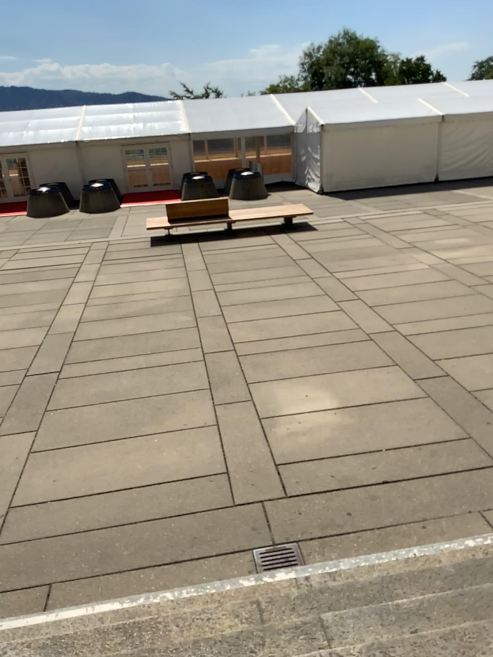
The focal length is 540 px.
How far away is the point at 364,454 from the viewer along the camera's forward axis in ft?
14.6

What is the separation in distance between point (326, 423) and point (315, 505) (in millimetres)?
1096

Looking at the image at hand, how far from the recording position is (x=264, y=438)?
187 inches

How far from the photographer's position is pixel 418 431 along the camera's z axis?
4.62 m

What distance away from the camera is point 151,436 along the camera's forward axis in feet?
16.2

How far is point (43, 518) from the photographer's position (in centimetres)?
395

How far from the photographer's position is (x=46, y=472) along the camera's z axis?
4512 mm

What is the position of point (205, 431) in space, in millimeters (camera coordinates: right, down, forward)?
(-367, 1007, 4965)

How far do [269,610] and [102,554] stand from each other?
1.39m

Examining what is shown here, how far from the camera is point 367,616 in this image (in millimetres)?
2545

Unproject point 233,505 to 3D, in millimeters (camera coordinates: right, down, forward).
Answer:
(-86, 1349, 3965)

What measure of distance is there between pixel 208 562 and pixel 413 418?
2.27 metres

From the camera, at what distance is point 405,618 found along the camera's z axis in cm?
245

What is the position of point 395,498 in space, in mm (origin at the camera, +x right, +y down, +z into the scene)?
(1085, 1278, 3920)

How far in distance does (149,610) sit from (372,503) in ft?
5.76

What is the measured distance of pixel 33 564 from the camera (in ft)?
11.6
